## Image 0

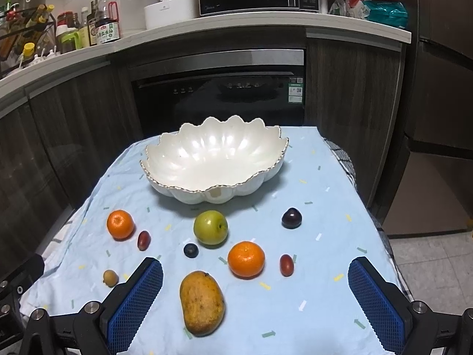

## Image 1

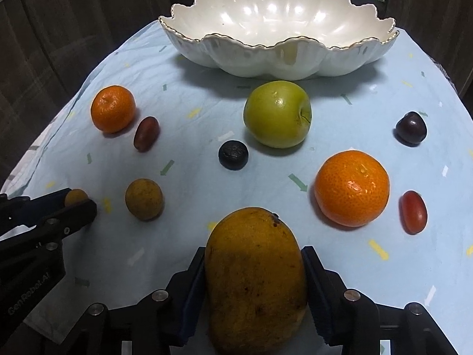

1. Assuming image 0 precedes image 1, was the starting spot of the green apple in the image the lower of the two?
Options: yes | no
yes
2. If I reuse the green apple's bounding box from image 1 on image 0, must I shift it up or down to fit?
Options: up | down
down
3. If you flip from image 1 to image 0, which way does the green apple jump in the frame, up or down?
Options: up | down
down
